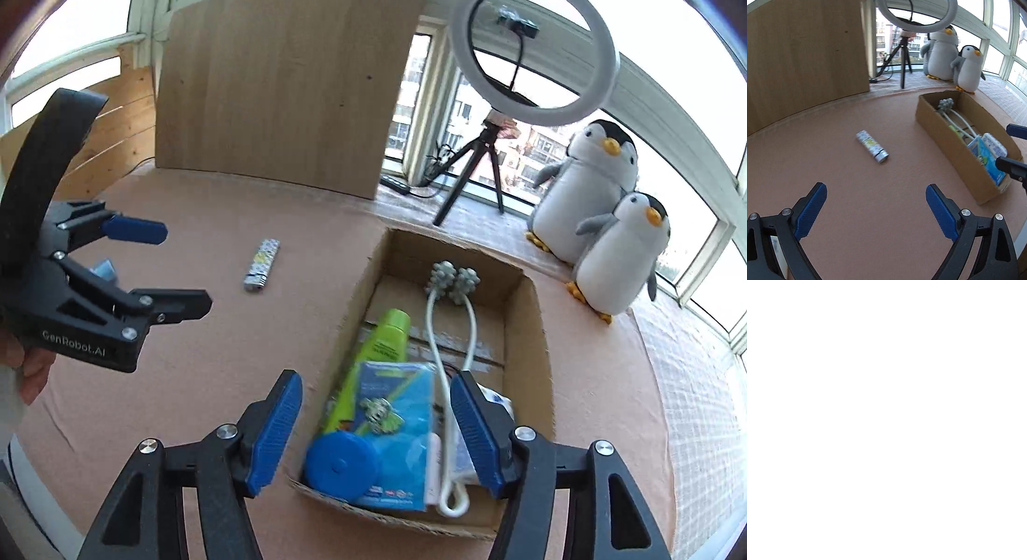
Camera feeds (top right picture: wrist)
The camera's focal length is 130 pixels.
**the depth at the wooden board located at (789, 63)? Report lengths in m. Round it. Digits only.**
0.26

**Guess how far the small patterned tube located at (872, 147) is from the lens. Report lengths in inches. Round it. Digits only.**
10

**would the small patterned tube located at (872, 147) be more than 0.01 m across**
Yes

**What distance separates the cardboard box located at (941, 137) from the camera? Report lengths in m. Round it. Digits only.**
0.24

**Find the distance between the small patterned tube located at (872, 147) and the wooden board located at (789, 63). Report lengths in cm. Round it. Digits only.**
33

